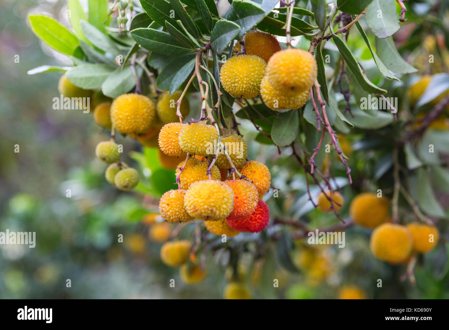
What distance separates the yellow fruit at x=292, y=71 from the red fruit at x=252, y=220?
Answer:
71 mm
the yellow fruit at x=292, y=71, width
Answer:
19 mm
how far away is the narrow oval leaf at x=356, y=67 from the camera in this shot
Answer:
205 mm
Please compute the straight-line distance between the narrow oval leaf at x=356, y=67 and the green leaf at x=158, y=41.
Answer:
91 mm
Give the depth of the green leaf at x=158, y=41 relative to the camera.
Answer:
219 mm
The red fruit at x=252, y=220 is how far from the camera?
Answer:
211 mm
